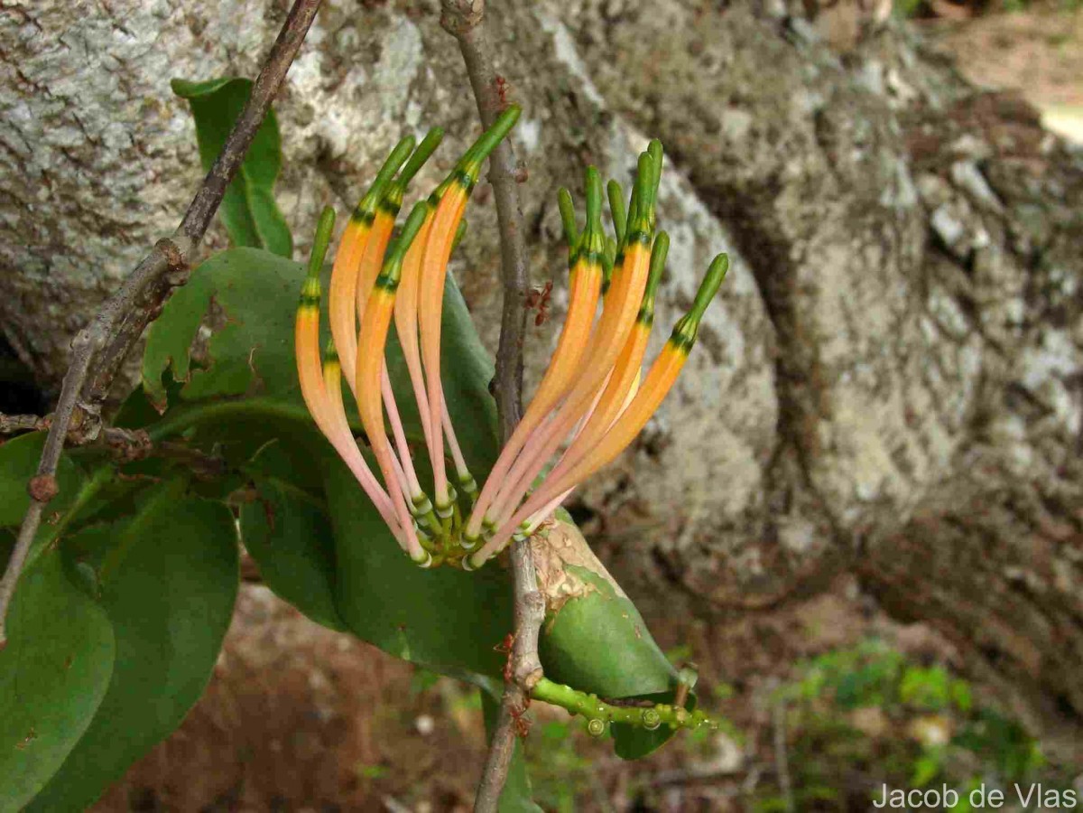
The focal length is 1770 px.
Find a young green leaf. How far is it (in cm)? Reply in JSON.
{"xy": [254, 169], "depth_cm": 25.6}
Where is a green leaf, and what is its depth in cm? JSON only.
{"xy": [359, 536], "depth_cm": 23.0}
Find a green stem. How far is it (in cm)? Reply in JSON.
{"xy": [617, 712], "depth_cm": 19.9}
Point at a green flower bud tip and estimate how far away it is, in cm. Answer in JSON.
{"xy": [699, 303], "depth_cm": 20.0}
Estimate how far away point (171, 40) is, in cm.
25.7
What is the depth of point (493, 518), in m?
0.207
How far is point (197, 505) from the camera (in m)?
0.249
